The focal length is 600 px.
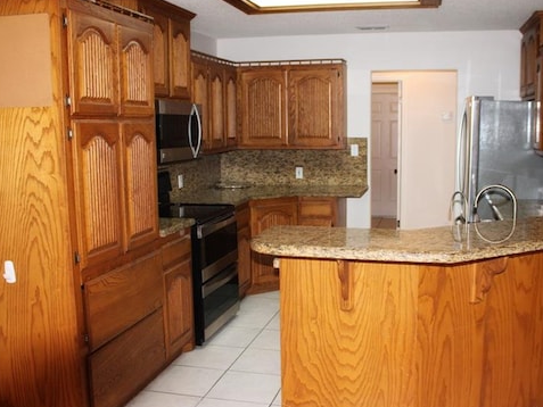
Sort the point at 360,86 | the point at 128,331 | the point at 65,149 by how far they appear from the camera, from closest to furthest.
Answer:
1. the point at 65,149
2. the point at 128,331
3. the point at 360,86

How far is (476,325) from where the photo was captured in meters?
2.65

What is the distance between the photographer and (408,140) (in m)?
7.17

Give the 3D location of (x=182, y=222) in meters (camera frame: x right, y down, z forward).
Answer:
(-0.54, 0.12, 3.71)

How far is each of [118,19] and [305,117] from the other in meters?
2.68

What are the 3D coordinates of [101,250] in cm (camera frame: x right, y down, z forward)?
(-78, 22, 281)

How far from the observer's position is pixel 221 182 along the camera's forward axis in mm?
5908

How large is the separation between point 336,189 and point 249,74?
1298 mm

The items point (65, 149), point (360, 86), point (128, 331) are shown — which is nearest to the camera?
point (65, 149)

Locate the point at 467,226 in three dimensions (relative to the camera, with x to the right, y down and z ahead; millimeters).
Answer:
(949, 113, 2860)

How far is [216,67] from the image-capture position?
508 cm

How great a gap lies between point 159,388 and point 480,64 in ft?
12.8

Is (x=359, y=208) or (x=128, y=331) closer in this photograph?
(x=128, y=331)

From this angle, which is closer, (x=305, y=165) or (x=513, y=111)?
(x=513, y=111)

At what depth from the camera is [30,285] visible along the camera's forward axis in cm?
269

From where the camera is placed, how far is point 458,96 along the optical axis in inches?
211

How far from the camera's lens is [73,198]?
2604 mm

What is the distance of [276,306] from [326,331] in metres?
2.26

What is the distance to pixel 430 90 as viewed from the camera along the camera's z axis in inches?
277

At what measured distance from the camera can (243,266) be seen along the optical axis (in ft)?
16.3

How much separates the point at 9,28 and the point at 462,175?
3.41m

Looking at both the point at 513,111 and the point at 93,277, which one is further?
the point at 513,111

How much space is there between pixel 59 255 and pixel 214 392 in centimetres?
125
